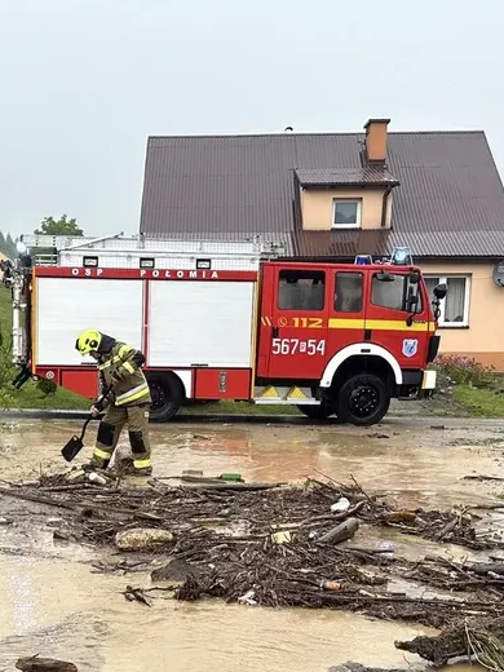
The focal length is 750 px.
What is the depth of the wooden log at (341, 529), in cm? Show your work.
Edge pixels: (321, 545), (361, 520)
Real size: about 36.8 cm
Apparent size = sqrt((361 - 321)^2 + (545 - 520)^2) = 47 px
Depth = focal length * real size / apparent size = 750 * 36.8 / 47 = 587.2 cm
